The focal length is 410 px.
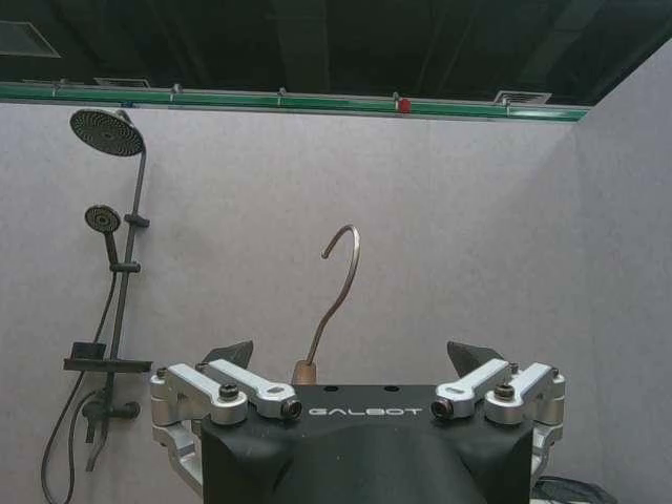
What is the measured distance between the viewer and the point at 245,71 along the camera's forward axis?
4210mm

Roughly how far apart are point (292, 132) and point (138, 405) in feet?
4.047

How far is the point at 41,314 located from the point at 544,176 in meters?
2.101

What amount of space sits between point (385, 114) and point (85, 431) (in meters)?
3.078

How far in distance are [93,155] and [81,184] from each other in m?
0.132

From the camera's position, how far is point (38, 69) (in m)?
4.155

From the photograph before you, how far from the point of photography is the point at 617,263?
57.02 inches

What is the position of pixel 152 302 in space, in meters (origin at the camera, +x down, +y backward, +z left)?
(0.187, -1.595, 0.696)

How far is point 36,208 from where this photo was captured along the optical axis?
1.672 m

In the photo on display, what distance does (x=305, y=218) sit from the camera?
1.670 meters

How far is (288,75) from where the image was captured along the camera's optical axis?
3.812m

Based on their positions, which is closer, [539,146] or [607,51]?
[539,146]

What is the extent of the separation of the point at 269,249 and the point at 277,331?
0.325 m

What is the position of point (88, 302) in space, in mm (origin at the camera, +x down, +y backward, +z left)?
(187, -1591, 947)

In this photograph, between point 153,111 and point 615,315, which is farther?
point 153,111

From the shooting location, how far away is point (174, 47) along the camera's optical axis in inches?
152.43

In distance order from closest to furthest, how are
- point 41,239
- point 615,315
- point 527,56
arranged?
1. point 615,315
2. point 41,239
3. point 527,56

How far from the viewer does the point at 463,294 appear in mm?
1611

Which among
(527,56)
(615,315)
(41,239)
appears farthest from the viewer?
(527,56)

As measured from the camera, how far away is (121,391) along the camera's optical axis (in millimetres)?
1525

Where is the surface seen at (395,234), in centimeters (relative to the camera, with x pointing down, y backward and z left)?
(-8.2, -165.9, -25.8)

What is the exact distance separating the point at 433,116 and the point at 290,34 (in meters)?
1.355

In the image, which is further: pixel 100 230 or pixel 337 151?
pixel 337 151
